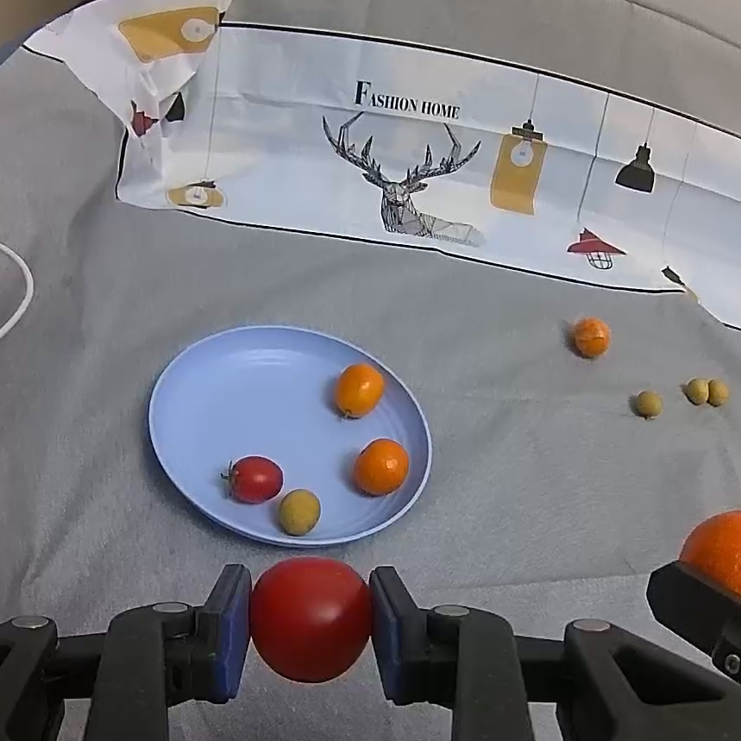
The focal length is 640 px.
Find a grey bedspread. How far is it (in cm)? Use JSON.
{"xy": [505, 471], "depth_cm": 47.6}
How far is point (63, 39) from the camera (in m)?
0.495
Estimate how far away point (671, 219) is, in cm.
74.8
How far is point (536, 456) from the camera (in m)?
0.494
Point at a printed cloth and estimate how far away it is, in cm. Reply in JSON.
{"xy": [505, 169], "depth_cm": 73.2}
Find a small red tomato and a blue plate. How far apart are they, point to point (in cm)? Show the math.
Small red tomato: pixel (255, 480), depth ≈ 40.2 cm
Blue plate: pixel (238, 385), depth ≈ 47.6 cm
Offset in the image plane ≈ 6.7 cm
Depth offset = 47.6 - 40.2 = 7.4 cm
Distance = √(offset in the image plane² + depth offset²) = √(6.7² + 7.4²) = 10.0 cm
